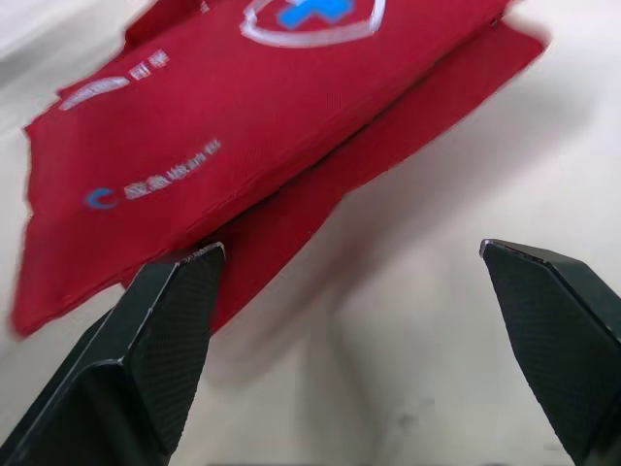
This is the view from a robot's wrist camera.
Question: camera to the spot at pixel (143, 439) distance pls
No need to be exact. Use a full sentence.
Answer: The spot at pixel (143, 439) sits 62 mm from the camera.

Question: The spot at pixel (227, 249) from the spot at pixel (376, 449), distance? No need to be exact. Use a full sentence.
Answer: The estimated distance from the spot at pixel (376, 449) to the spot at pixel (227, 249) is 76 mm.

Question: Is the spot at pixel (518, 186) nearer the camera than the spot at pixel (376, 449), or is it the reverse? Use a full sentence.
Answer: Of the spot at pixel (518, 186) and the spot at pixel (376, 449), the shallower in depth is the spot at pixel (376, 449).

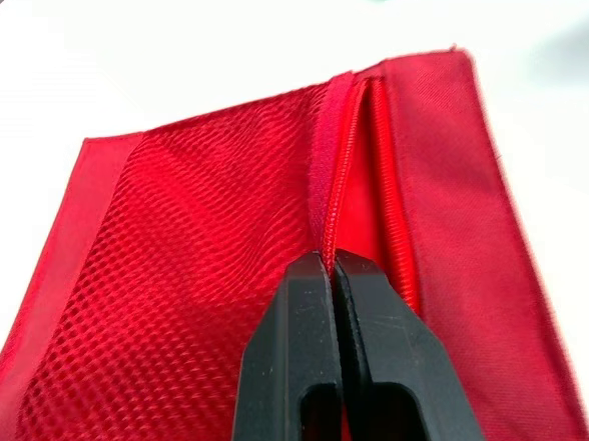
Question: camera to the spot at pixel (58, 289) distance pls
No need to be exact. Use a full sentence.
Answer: The spot at pixel (58, 289) sits 150 mm from the camera.

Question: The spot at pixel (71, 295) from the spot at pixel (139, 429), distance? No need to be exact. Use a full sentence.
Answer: The estimated distance from the spot at pixel (139, 429) to the spot at pixel (71, 295) is 64 mm.

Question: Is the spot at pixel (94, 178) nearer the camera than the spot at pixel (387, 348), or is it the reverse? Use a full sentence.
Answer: Of the spot at pixel (94, 178) and the spot at pixel (387, 348), the shallower in depth is the spot at pixel (387, 348).

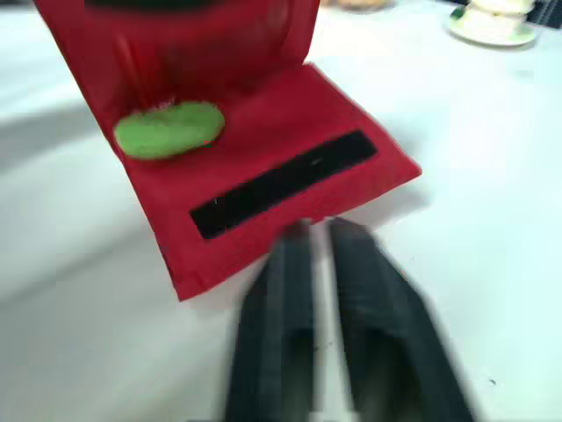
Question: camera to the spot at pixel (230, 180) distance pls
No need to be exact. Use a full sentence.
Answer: The spot at pixel (230, 180) sits 200 mm from the camera.

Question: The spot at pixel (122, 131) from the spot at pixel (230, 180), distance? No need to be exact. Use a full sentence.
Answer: The estimated distance from the spot at pixel (230, 180) to the spot at pixel (122, 131) is 78 mm.

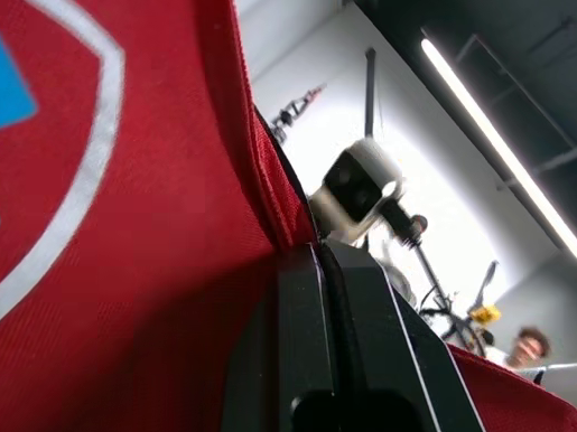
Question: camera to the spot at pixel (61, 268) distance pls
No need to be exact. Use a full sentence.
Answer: The spot at pixel (61, 268) sits 85 mm from the camera.

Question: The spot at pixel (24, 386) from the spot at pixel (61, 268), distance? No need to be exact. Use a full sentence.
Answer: The estimated distance from the spot at pixel (61, 268) to the spot at pixel (24, 386) is 23 mm.

